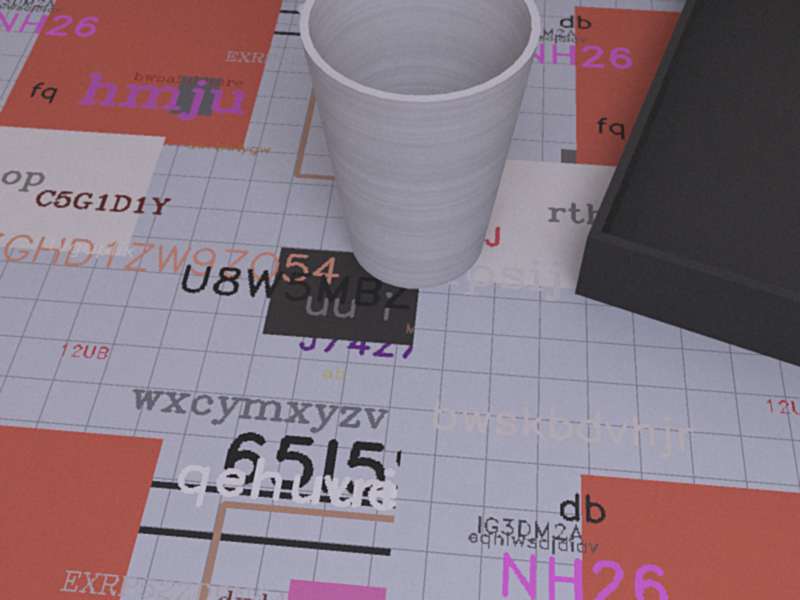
<question>The cup @ <418, 145> vs the spot at <438, 82>: is the first one farther from the camera?
[A] Yes
[B] No</question>
<answer>B</answer>
<question>Please report the distance between the lens and the spot at <688, 213>.
[A] 44.2 centimetres
[B] 22.3 centimetres
[C] 87.6 centimetres</question>
<answer>A</answer>
<question>How much greater is the camera distance to the spot at <752, 138> than to the spot at <441, 174>?
[A] 11.5 centimetres
[B] 5.9 centimetres
[C] 1.6 centimetres
[D] 3.0 centimetres</question>
<answer>A</answer>
<question>Could you work out the distance between the cup @ <418, 145> and the spot at <688, 213>?
[A] 28.5 centimetres
[B] 8.8 centimetres
[C] 51.2 centimetres
[D] 15.9 centimetres</question>
<answer>D</answer>
<question>Distance of the spot at <534, 342> relative to the spot at <747, 289>?
[A] 8.4 centimetres
[B] 17.2 centimetres
[C] 35.0 centimetres</question>
<answer>A</answer>
